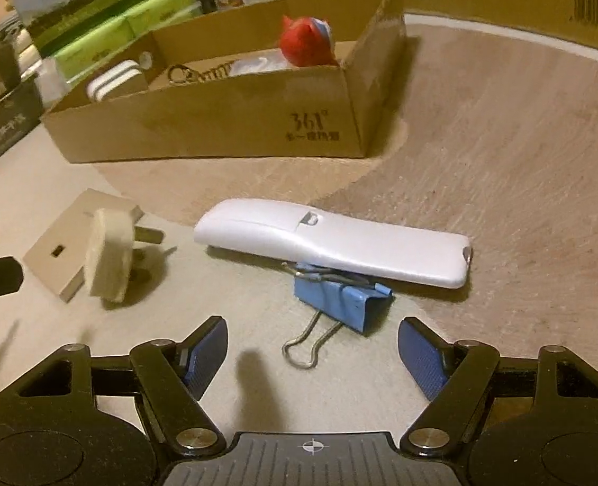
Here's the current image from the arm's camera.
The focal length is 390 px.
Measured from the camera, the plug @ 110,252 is 20 centimeters away.
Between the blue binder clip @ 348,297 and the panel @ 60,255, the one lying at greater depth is the panel.
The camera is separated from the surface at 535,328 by 14 centimeters.
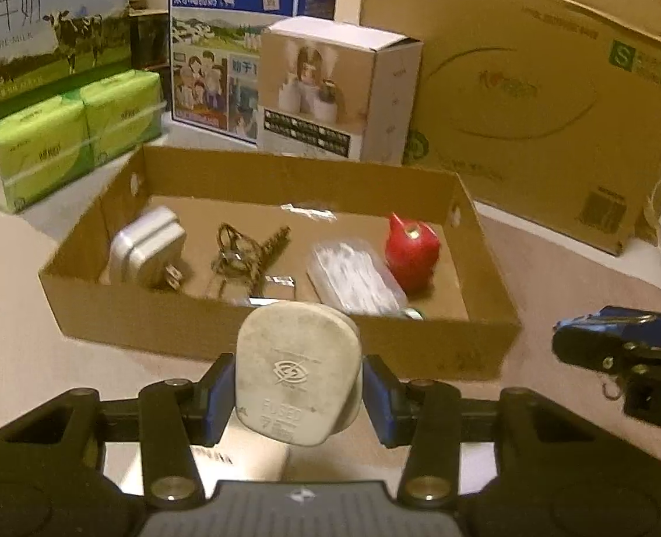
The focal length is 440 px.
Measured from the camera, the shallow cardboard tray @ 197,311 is 26 centimeters away.
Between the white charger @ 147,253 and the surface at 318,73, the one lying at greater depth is the surface at 318,73.
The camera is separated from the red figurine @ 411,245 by 33 centimeters.
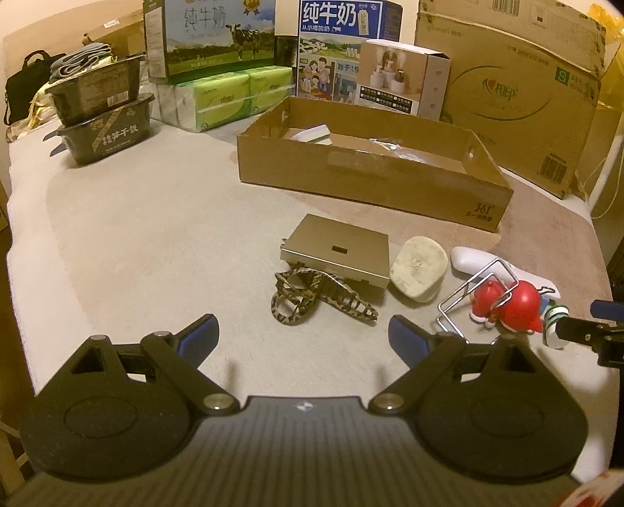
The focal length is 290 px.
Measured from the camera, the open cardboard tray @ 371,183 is 31 centimeters away.
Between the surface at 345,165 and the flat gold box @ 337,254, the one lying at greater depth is the surface at 345,165.
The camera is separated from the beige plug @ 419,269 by 22 centimeters.
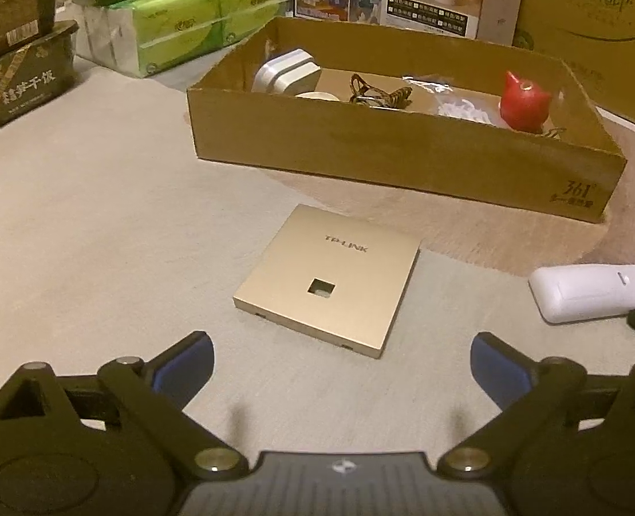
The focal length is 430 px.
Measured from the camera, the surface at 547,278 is 23 centimeters away.
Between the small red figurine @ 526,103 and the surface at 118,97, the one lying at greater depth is the surface at 118,97.
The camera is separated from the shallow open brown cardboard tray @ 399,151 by 29 centimeters.
